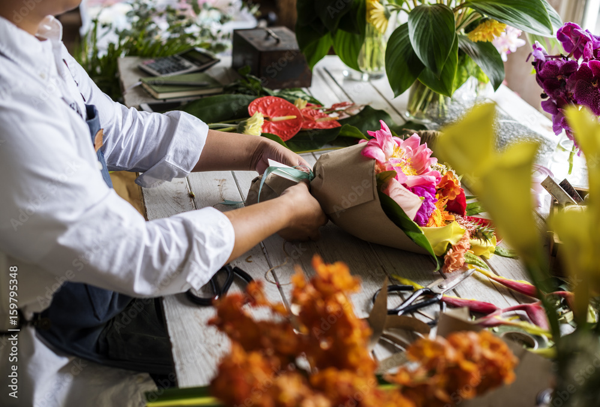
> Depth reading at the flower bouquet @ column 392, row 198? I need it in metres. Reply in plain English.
Judging by eye, the flower bouquet @ column 392, row 198 is 1.107 meters from the camera.
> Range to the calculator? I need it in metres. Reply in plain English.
The depth of the calculator is 1.785 meters.
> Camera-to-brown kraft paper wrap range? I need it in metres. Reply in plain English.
The brown kraft paper wrap lies at roughly 1.125 meters from the camera.
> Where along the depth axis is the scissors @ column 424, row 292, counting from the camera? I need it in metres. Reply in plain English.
The scissors @ column 424, row 292 lie at roughly 1.093 meters from the camera.
